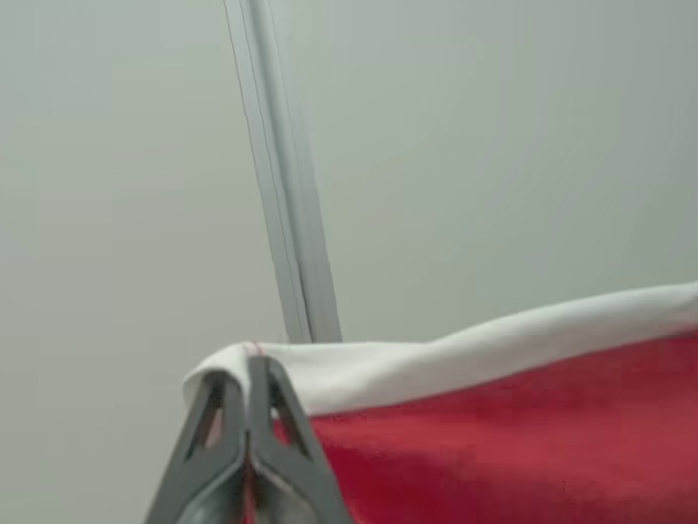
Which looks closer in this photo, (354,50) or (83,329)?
(83,329)

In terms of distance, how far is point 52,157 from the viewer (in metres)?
0.520

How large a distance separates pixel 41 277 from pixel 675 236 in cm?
91.8

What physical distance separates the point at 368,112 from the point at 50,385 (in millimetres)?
474

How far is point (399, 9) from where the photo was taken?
73.0 centimetres

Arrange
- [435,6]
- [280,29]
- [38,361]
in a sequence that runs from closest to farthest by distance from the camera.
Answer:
1. [38,361]
2. [280,29]
3. [435,6]

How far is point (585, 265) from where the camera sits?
860 mm

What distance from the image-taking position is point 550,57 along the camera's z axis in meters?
0.843

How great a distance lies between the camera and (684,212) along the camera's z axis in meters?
0.964

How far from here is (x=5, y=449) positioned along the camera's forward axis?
0.470 metres

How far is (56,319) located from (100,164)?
162mm

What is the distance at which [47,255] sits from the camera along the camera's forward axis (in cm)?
51.0

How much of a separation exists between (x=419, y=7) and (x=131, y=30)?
360 mm

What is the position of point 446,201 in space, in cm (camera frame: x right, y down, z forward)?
(12.2, -7.4, 74.8)

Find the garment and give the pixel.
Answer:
(610, 491)

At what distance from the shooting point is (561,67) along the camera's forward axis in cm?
85.2

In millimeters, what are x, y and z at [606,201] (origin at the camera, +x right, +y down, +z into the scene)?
(370, -84, 884)

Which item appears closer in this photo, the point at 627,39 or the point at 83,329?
the point at 83,329
